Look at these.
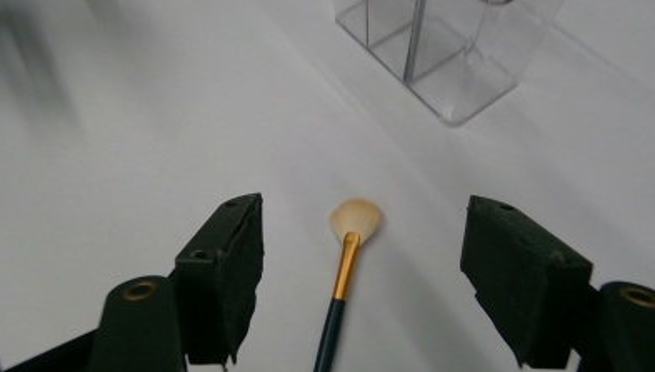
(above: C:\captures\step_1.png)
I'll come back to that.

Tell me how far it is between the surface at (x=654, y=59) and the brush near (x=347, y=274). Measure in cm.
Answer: About 23.2 centimetres, straight-line.
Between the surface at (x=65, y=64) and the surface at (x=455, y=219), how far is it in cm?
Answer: roughly 31.1 centimetres
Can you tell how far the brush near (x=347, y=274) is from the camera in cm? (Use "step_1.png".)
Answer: 18.3 centimetres or so.
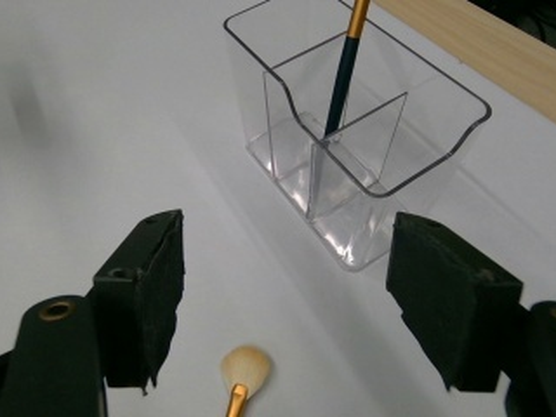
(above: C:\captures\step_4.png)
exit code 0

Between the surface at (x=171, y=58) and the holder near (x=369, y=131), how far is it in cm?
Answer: Close to 22.8 centimetres.
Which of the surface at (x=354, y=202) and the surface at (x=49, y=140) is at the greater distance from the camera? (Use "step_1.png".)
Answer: Probably the surface at (x=49, y=140).
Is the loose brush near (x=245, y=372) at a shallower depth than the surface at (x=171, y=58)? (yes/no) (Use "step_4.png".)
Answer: Yes
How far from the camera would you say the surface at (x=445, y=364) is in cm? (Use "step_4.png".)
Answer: Close to 8.0 centimetres.
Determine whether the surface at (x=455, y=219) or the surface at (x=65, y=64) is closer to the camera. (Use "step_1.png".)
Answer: The surface at (x=455, y=219) is nearer.
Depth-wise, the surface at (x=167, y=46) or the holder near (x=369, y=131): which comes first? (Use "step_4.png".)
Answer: The holder near (x=369, y=131) is the nearer one.
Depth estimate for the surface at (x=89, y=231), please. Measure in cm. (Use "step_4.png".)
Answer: It's about 25.4 centimetres away.
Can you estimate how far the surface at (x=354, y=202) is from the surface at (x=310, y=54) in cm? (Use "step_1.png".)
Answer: Approximately 11.9 centimetres.
